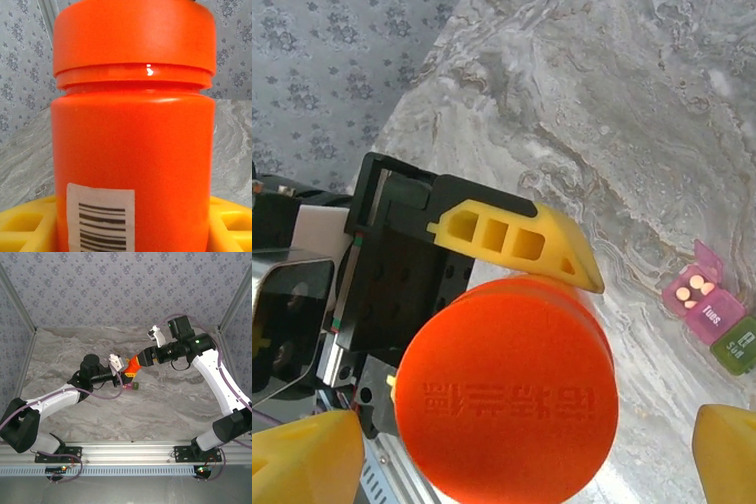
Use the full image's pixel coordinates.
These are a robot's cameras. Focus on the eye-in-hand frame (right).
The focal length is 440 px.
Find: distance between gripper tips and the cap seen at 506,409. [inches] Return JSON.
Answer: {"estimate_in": 0.3}
